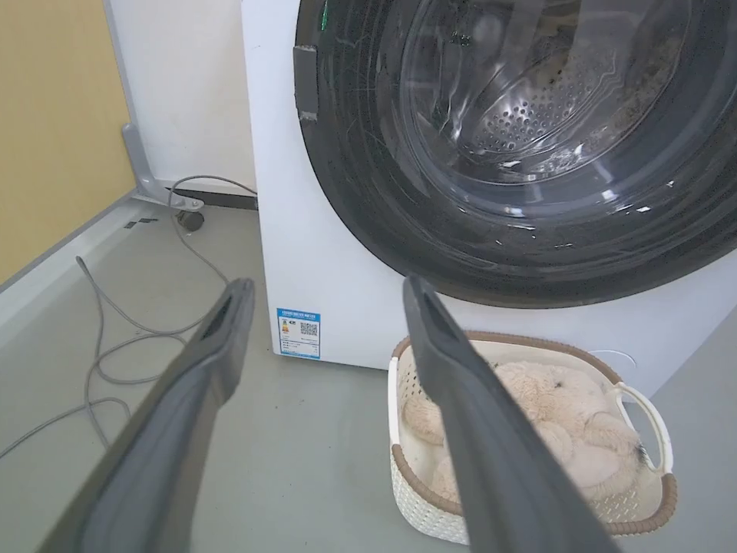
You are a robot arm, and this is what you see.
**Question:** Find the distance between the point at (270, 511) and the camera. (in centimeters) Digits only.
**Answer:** 49.2

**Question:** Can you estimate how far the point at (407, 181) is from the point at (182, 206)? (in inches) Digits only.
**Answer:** 32.0

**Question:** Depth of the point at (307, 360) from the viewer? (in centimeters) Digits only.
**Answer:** 68.8

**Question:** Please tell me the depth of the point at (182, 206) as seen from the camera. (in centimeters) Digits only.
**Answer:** 100.2

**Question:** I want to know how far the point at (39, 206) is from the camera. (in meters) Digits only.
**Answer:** 0.712

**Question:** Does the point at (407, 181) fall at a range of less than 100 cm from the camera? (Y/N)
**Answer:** Y

